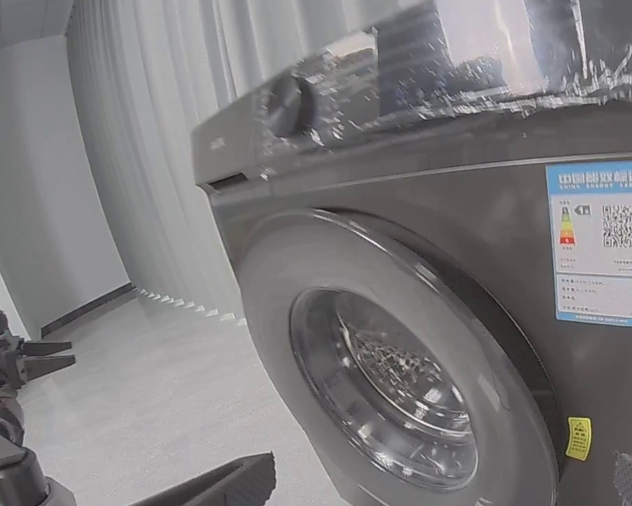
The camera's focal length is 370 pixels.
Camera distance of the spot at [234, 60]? 123.0 cm.
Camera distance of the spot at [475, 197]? 23.1 cm.
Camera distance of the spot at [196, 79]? 148.8 cm.
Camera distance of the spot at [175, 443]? 121.9 cm.
